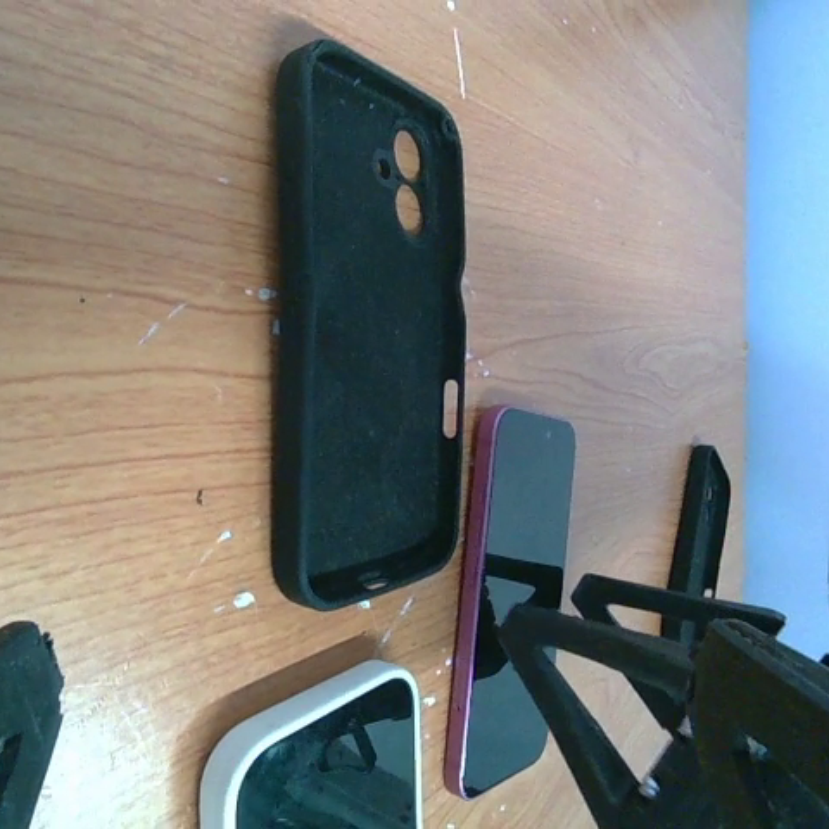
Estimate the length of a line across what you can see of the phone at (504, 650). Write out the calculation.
True size ≈ 14.6 cm
Endpoints: (491, 787), (529, 412)
Size in pixels = √((529 - 491)² + (787 - 412)²) = 377 px
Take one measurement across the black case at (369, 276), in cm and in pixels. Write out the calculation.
True size ≈ 15.2 cm
Endpoints: (367, 597), (371, 63)
Size in pixels = √((371 - 367)² + (597 - 63)²) = 534 px
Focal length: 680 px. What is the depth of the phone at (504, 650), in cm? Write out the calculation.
Depth = focal length · true size / size in pixels = 680 · 14.6 / 377 = 26.3 cm
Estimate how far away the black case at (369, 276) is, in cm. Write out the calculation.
Depth = focal length · true size / size in pixels = 680 · 15.2 / 534 = 19.4 cm
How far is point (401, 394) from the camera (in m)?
0.212
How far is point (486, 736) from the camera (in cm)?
25.2
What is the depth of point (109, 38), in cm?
14.0
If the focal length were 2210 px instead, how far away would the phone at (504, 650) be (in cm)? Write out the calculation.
Depth = focal length · true size / size in pixels = 2210 · 14.6 / 377 = 85.6 cm
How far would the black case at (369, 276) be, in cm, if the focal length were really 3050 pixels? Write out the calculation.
Depth = focal length · true size / size in pixels = 3050 · 15.2 / 534 = 86.8 cm
